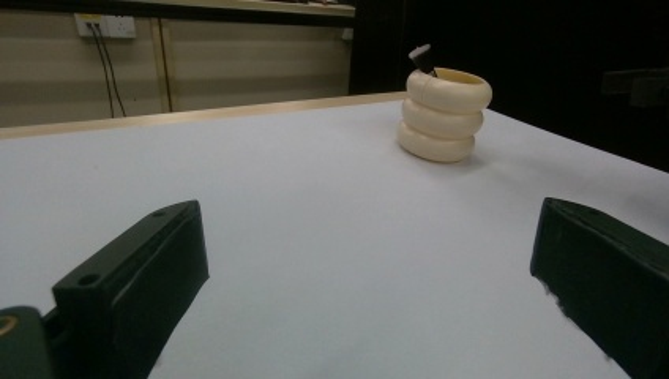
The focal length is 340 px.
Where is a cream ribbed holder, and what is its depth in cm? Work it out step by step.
Location: (444, 105)
Edges: (402, 107), (481, 122)
Size in the image = √((481 − 402)² + (122 − 107)²) = 80 px
Real size ≈ 9.6 cm
Depth = focal length × real size / size in the image = 340 × 9.6 / 80 = 40.8 cm
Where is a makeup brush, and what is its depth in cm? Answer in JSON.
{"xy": [418, 56], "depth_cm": 39.7}
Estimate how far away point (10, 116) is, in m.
1.154
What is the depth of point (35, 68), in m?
1.134
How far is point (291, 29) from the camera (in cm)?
160.5
